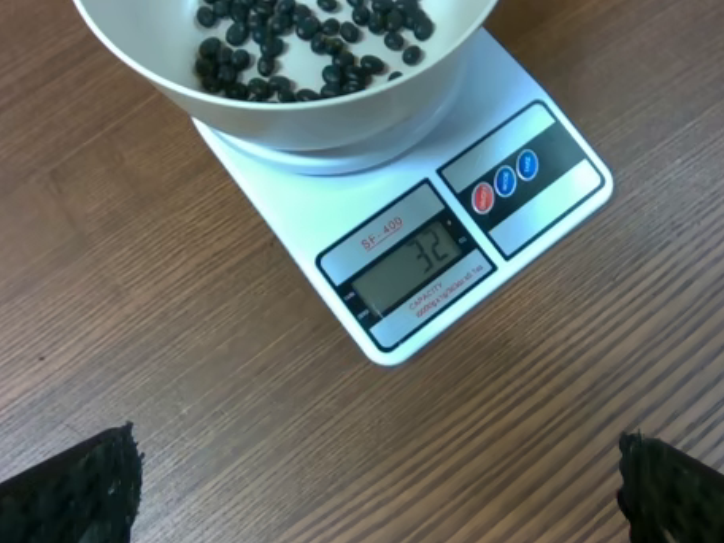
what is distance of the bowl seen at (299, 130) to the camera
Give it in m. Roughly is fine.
Depth: 0.19 meters.
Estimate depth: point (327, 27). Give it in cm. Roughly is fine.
Somewhere near 25 centimeters.
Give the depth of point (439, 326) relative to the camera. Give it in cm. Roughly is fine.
Looks like 24 centimeters.
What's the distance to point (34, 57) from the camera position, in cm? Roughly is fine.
Around 30 centimeters.
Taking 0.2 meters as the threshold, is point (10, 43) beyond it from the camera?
Yes.
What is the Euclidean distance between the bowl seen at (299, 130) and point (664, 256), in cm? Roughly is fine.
Roughly 20 centimeters in a straight line.
